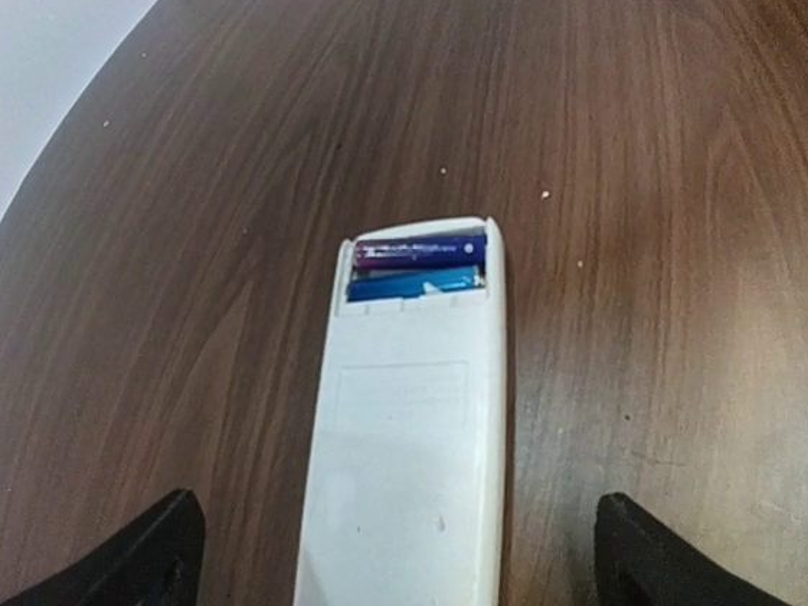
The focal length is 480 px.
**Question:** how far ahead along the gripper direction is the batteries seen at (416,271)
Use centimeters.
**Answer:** Something like 7.2 centimeters.

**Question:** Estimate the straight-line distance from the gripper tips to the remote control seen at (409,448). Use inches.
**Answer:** Looks like 1.1 inches.

